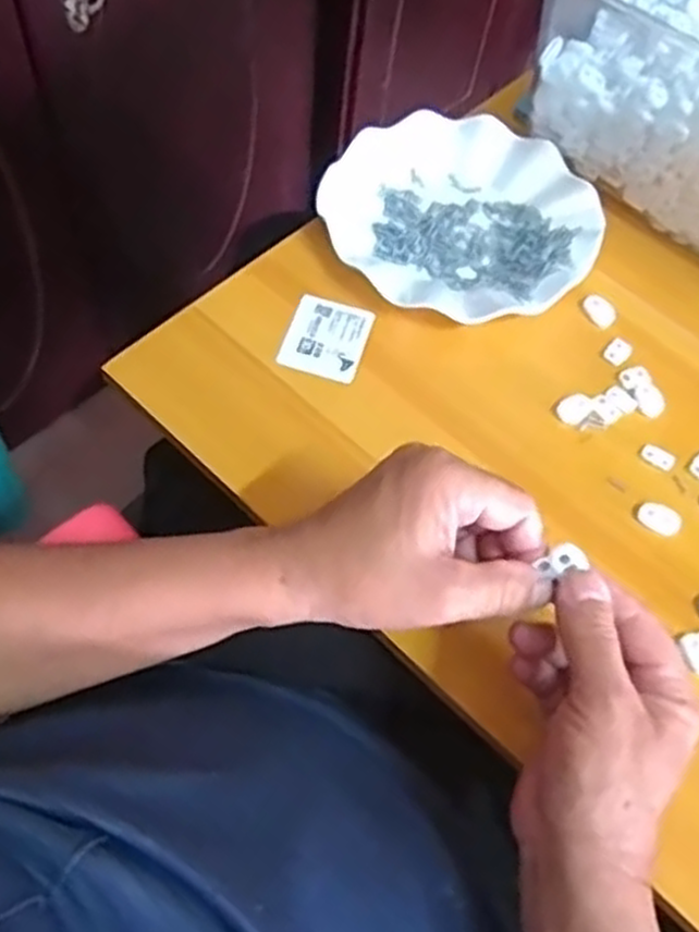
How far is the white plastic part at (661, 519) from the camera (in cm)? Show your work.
Edge pixels: (637, 506), (679, 531)
Real size: about 2.8 cm
Apparent size = sqrt((679 - 637)^2 + (531 - 506)^2) = 49 px
Focal length: about 840 px
Depth = focal length * real size / apparent size = 840 * 2.8 / 49 = 48.0 cm
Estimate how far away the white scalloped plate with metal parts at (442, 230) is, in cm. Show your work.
Edge pixels: (318, 213), (604, 213)
Real size: about 19.7 cm
Apparent size = 604 - 318 = 286 px
Depth = focal length * real size / apparent size = 840 * 19.7 / 286 = 57.9 cm
